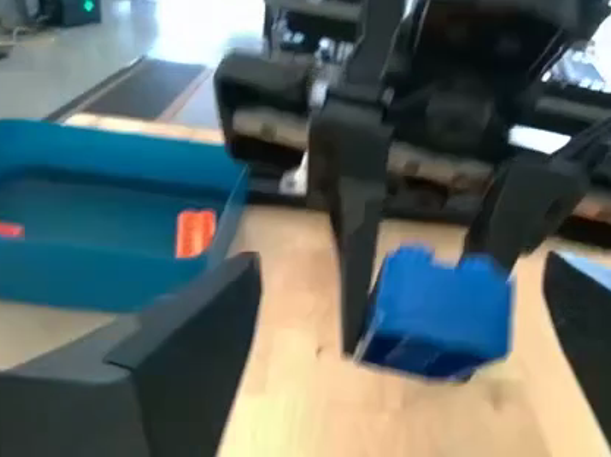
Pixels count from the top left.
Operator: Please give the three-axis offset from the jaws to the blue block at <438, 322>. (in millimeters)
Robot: right by 9 / down by 11 / back by 1
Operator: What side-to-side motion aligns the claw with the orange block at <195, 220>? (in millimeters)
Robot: left by 156
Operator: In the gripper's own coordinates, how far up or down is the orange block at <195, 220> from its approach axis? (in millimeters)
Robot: down by 109
